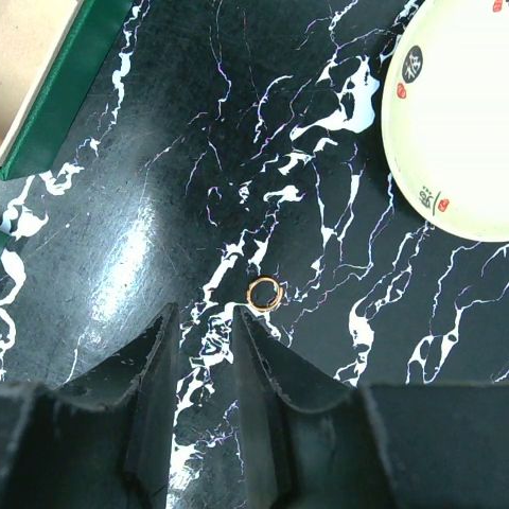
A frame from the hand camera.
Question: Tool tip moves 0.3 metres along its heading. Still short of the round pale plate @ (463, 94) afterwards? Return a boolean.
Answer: false

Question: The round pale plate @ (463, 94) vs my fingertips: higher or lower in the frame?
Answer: higher

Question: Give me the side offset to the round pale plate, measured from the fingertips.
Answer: right: 0.144 metres

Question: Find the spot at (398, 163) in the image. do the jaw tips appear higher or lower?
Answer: lower

